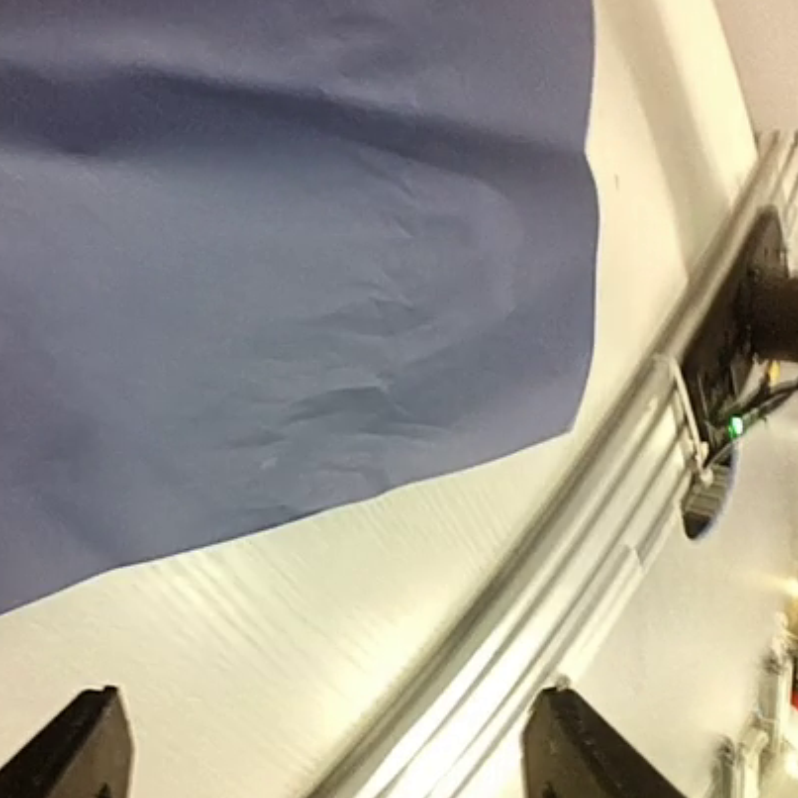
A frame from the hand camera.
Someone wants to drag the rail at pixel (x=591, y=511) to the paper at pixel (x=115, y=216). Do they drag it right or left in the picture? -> Left
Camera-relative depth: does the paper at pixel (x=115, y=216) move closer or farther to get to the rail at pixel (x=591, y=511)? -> Farther
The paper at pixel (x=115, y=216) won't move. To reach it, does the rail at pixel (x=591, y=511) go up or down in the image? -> Up
